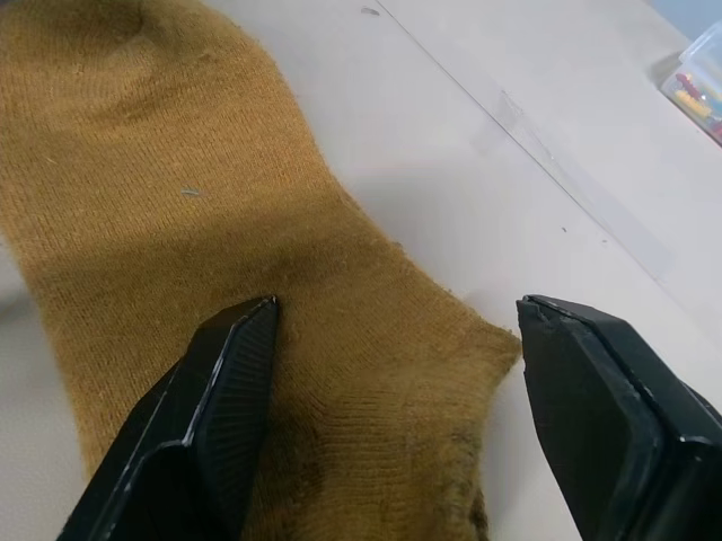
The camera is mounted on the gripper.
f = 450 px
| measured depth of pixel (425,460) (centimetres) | 8.2 |
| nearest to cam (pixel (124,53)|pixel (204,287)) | pixel (204,287) |
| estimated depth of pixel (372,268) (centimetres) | 11.1 |
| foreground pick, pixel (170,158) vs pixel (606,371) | pixel (606,371) |
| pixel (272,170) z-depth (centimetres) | 11.6 |
